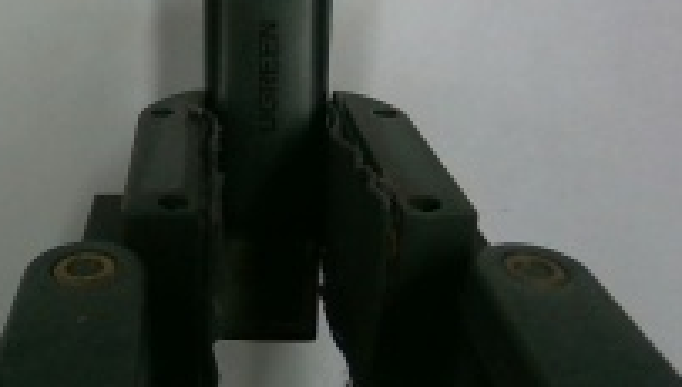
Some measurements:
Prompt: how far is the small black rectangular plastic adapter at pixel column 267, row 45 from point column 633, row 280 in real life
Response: About 85 mm

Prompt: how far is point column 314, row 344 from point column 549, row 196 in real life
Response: About 48 mm

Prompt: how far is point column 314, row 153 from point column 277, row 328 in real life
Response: About 24 mm

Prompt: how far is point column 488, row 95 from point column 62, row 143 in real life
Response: About 75 mm

